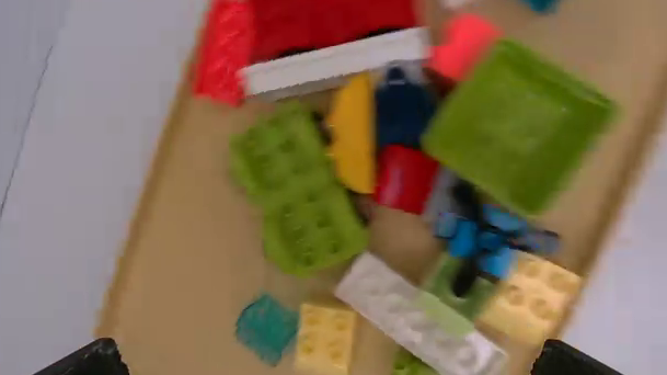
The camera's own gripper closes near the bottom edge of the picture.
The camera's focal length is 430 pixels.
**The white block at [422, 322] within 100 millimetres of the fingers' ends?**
nope

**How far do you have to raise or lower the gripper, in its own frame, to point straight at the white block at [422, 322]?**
93 millimetres down

